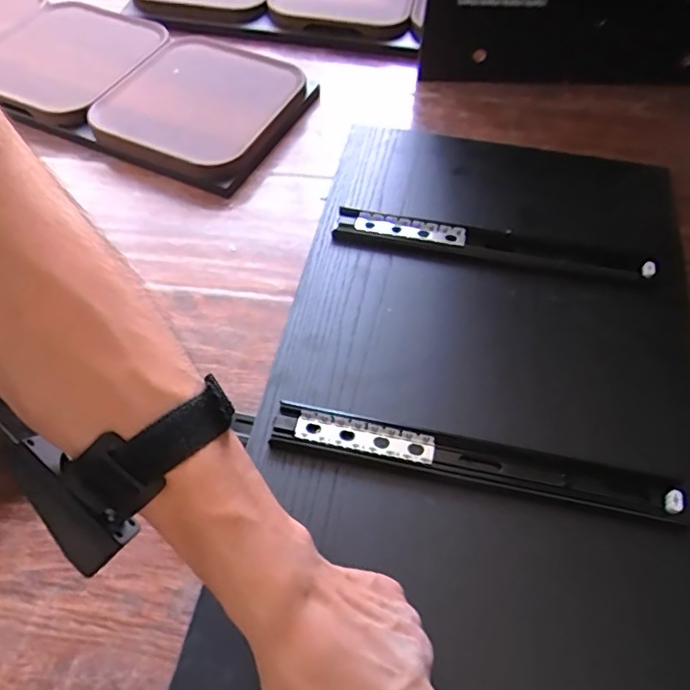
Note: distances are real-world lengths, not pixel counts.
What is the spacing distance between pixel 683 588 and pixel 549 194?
36.0cm

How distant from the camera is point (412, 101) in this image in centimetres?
70.2

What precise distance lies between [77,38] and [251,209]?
35.0cm

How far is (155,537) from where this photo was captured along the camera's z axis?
405 mm

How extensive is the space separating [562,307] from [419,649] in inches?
12.14

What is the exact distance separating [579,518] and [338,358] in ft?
0.687

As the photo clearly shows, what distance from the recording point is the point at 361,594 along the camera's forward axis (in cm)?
29.1

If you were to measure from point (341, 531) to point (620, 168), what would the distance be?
0.460m

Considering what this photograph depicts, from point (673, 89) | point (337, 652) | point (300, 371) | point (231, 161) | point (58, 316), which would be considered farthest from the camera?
point (673, 89)

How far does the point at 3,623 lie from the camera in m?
0.371

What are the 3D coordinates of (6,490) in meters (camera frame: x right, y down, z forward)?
(-0.255, 0.109, 0.425)

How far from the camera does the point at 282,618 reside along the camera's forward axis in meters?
0.253

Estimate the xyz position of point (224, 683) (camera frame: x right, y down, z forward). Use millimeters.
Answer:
(-70, 197, 327)

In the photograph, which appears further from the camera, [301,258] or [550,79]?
[550,79]

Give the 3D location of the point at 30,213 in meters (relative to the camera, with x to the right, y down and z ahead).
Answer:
(-0.128, -0.054, 0.230)

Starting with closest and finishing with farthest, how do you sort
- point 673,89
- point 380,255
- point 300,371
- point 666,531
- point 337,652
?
point 337,652 → point 666,531 → point 300,371 → point 380,255 → point 673,89

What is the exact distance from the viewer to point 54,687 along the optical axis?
1.153ft

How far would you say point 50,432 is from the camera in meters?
0.245

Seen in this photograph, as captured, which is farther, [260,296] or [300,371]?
[260,296]

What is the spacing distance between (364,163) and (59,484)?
0.431 metres

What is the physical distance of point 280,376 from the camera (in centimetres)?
44.4

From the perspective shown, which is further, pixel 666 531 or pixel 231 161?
pixel 231 161

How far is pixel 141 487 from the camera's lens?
246 mm
